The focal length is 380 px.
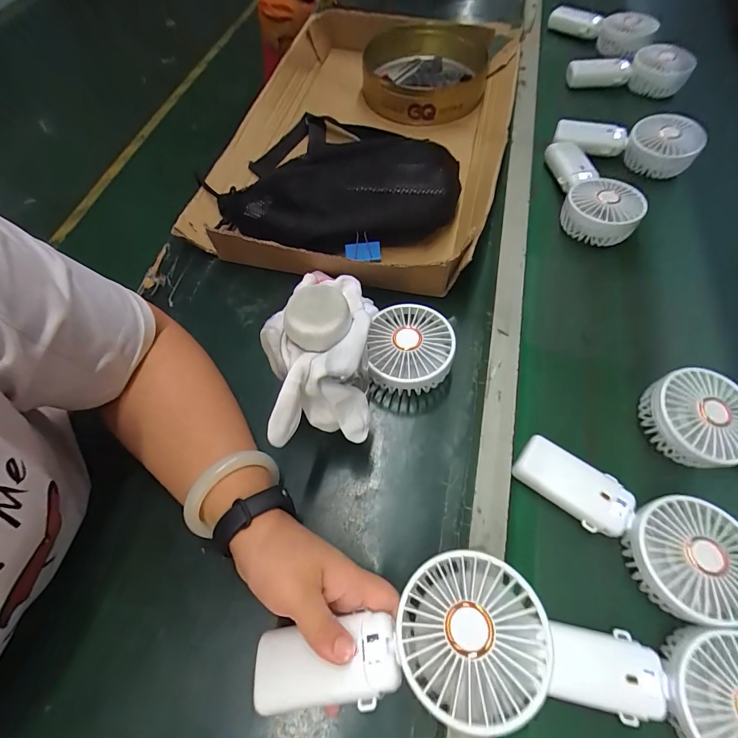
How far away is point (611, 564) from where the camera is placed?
32.1 centimetres

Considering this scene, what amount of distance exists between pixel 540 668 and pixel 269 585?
16.2 cm

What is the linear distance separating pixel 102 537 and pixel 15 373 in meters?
0.181

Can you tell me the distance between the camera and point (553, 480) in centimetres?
33.1

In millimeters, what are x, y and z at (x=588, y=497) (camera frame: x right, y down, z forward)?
(184, 108, 319)

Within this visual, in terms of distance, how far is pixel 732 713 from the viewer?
25.0 cm

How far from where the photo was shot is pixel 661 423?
0.344m

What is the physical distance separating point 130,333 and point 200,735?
29.0 cm

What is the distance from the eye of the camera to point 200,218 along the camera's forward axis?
44.4cm

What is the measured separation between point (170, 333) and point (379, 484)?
0.752 ft

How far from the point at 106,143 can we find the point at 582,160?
1746mm

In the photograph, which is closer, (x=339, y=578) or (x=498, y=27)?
(x=339, y=578)

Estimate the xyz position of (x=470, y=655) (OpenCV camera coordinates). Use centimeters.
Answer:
(5.7, 16.2, 21.5)

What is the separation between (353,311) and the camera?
10.42 inches

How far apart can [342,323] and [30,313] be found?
173 mm

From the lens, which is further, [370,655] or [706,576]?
[706,576]

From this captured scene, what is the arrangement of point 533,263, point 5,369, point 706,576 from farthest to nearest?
point 533,263 → point 706,576 → point 5,369

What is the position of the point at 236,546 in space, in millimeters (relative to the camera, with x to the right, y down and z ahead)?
(-92, 124, 265)

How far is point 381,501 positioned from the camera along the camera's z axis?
33.4cm

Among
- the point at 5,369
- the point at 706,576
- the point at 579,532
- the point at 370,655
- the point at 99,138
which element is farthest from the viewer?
the point at 99,138

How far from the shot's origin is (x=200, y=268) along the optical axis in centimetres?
44.3

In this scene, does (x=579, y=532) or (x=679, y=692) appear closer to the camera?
(x=679, y=692)

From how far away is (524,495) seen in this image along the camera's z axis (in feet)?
1.134
